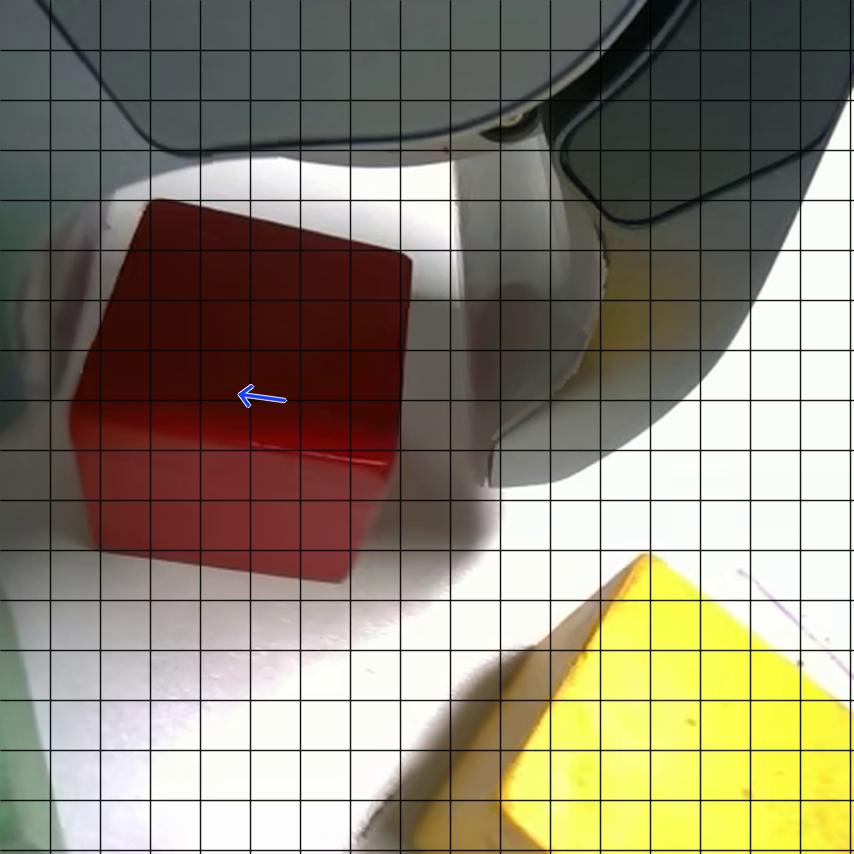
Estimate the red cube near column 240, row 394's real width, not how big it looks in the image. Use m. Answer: 0.039 metres
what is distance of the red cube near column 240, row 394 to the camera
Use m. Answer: 0.099 metres
